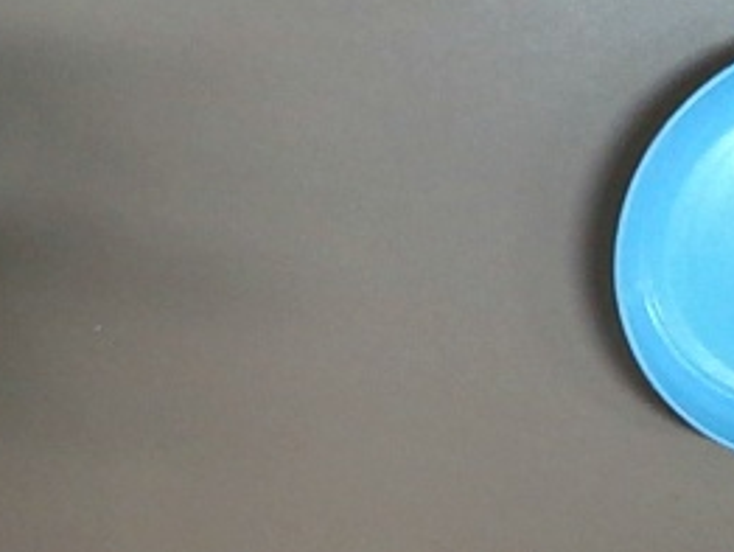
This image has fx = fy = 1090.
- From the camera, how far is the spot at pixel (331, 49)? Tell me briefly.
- 47.9 centimetres or so.
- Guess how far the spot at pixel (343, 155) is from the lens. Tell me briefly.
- Somewhere near 49.2 centimetres.
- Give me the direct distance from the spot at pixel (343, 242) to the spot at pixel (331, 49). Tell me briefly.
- About 8.9 centimetres, straight-line.
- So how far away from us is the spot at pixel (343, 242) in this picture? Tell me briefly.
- Approximately 50.3 centimetres.
